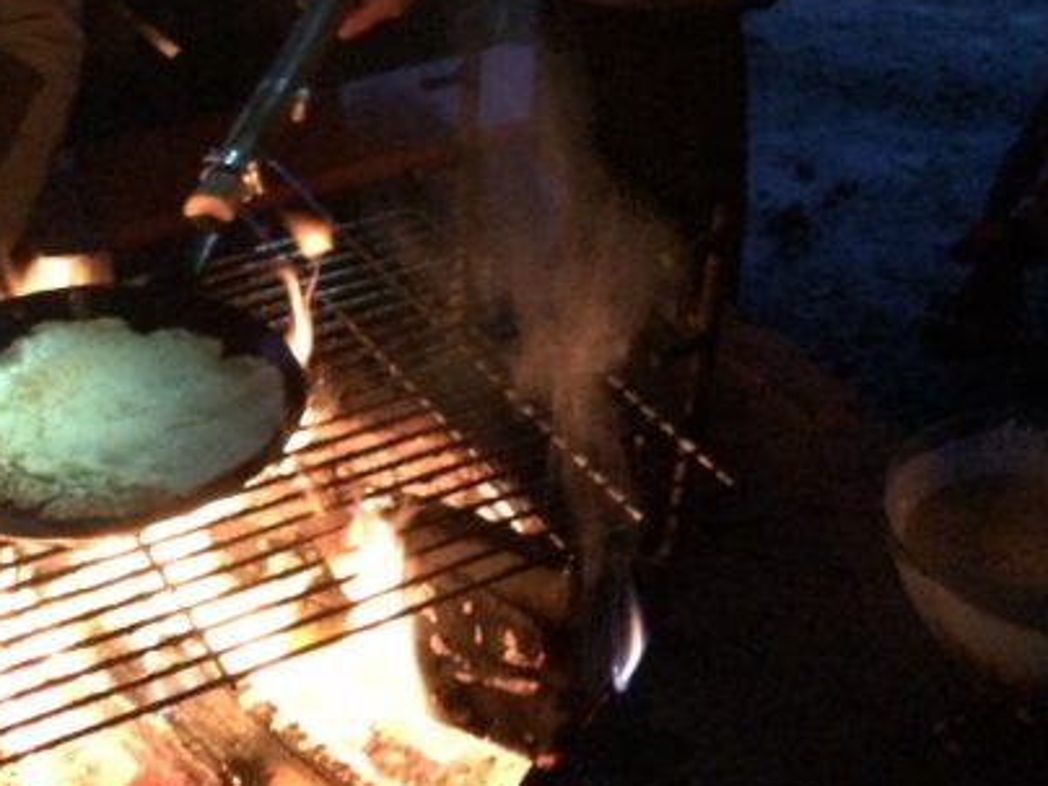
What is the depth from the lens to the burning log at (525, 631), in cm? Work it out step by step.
Edges: (416, 505), (556, 755)
Actual size across the line of sight ~ 35.3 cm
Apparent size = sqrt((556 - 416)**2 + (755 - 505)**2) = 287 px
Focal length ~ 1510 px
Depth = focal length * actual size / apparent size = 1510 * 35.3 / 287 = 185.7 cm
